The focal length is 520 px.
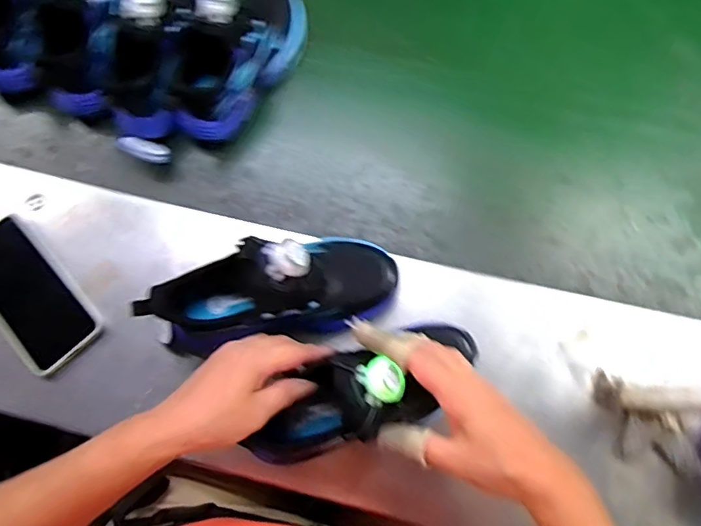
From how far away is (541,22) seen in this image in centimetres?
73.8

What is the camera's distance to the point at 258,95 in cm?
58.3

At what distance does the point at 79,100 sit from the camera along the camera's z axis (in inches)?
23.17

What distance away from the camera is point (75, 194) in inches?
21.90

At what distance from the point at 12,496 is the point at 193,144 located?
390 millimetres

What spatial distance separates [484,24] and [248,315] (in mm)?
556

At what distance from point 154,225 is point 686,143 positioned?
0.58 metres

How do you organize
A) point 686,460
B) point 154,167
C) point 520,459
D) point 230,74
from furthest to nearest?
point 154,167 > point 230,74 > point 686,460 > point 520,459

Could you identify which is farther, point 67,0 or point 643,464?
point 67,0

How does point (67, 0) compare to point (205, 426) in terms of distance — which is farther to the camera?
point (67, 0)

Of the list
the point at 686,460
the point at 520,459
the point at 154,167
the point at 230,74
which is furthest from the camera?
the point at 154,167

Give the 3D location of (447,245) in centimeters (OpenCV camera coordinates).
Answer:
(10.3, -1.8, 54.7)

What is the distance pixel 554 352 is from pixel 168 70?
1.560 feet

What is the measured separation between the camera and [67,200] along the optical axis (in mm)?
557

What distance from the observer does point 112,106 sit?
54.5cm

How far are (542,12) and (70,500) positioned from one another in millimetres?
792

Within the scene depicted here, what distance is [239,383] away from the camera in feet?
1.21

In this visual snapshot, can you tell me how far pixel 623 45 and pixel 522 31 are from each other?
5.39 inches

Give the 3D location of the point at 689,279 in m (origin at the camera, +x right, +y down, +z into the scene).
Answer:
(0.345, 0.016, 0.520)

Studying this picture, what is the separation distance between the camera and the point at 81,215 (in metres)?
0.56

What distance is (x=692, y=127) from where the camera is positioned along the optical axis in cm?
55.6

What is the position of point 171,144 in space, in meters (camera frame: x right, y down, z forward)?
(-0.203, -0.135, 0.591)

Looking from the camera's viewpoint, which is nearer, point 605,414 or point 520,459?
point 520,459
